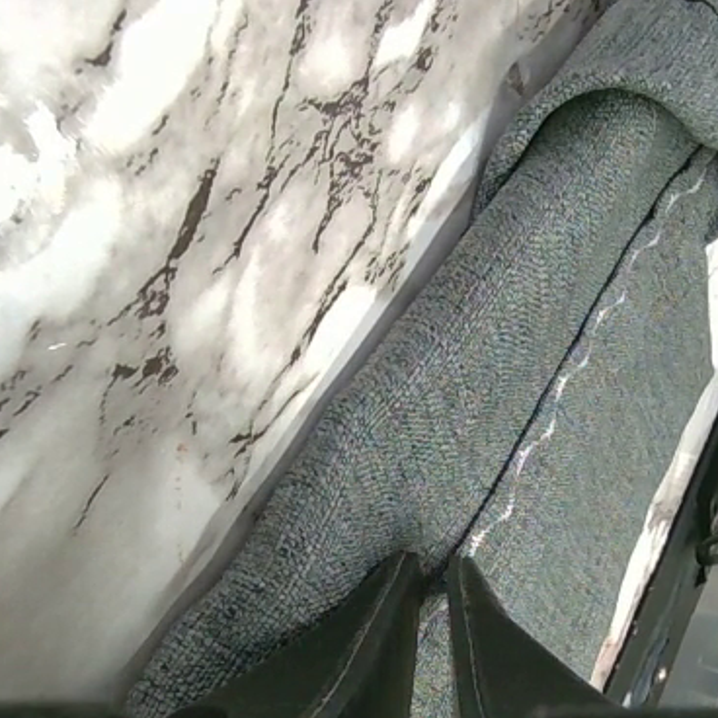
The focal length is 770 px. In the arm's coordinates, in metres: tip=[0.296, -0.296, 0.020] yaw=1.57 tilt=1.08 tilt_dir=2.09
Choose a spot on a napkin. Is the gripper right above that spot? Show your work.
Napkin: pixel (469, 389)
Where the gripper would land: (419, 571)
Gap right in the image ≈ 0.011 m
Gap up in the image ≈ 0.035 m
Image right, in the arm's axes = (cos(yaw), sin(yaw)) = (cos(1.57), sin(1.57)) = (0.001, 1.000)
Image up, in the arm's axes = (-sin(yaw), cos(yaw)) = (-1.000, 0.001)
Move = gap right · image right + gap up · image up = 0.011 · (0.001, 1.000) + 0.035 · (-1.000, 0.001) = (-0.035, 0.011) m
Goal = tip + move = (0.296, -0.296) + (-0.035, 0.011) = (0.261, -0.285) m
Length of the move = √((-0.035)² + 0.011²) = 0.037 m
Lined up (within 0.02 m)? 0.037 ≥ 0.02, so no
